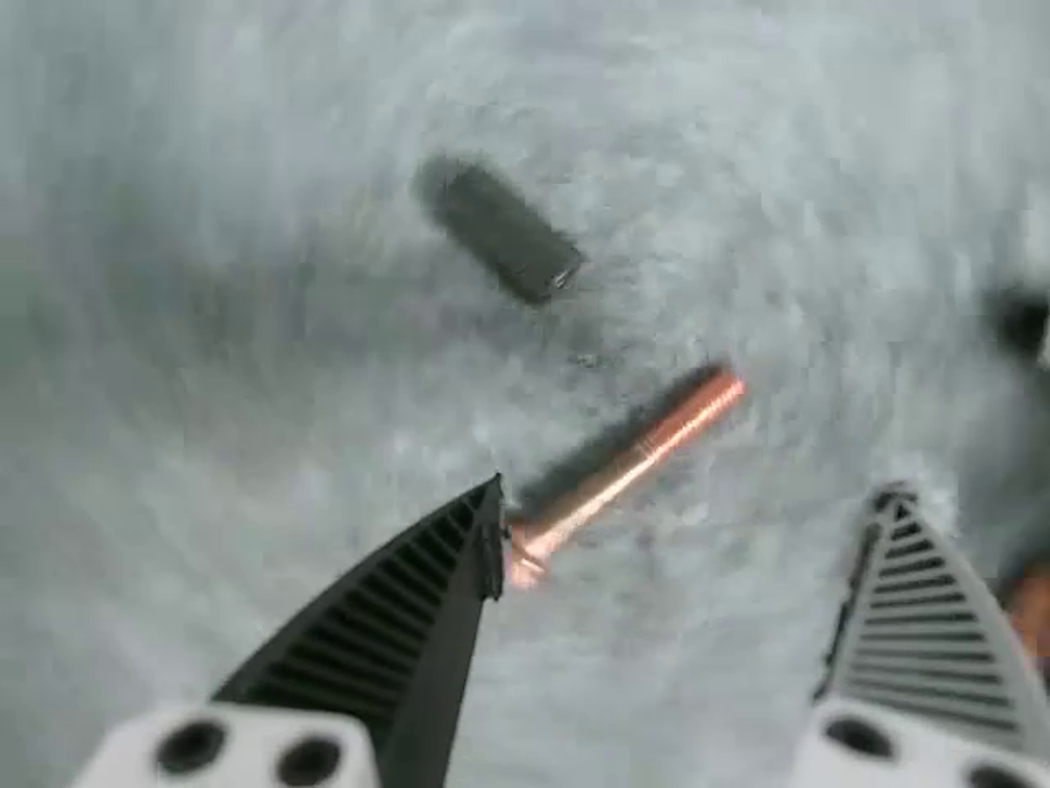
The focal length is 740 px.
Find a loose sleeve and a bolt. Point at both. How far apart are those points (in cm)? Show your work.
Loose sleeve: pixel (501, 230), depth ≈ 17.4 cm
Bolt: pixel (624, 462), depth ≈ 17.9 cm
Difference in the image plane ≈ 6.2 cm
Depth difference = 17.9 − 17.4 = 0.5 cm
Distance = √(difference in the image plane² + depth difference²) = √(6.2² + 0.5²) = 6.2 cm
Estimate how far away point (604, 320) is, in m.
0.182
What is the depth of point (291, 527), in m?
0.186
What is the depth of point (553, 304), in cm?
18.2
